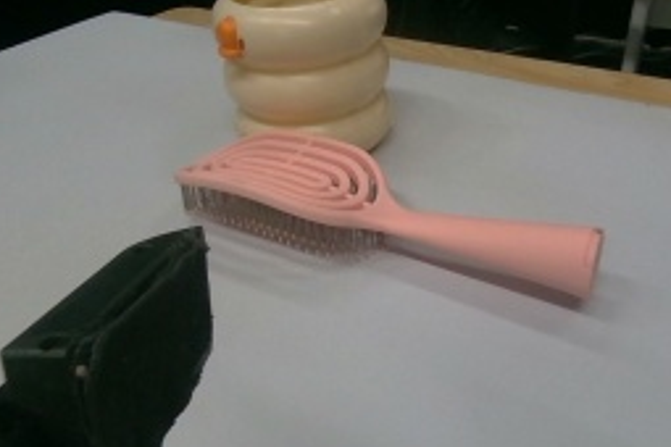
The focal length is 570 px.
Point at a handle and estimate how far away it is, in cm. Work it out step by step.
Position in the image: (538, 251)
Opposite edges: (411, 211), (596, 264)
Size in pixels = √((596 - 411)² + (264 - 211)²) = 192 px
Physical size ≈ 8.7 cm
Distance = focal length × physical size / size in pixels = 570 × 8.7 / 192 = 25.8 cm
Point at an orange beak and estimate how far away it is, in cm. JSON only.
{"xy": [232, 46], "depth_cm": 30.9}
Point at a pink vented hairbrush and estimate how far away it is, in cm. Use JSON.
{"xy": [293, 185], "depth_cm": 28.4}
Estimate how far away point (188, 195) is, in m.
0.31
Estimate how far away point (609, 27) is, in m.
1.78
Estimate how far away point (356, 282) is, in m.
0.27
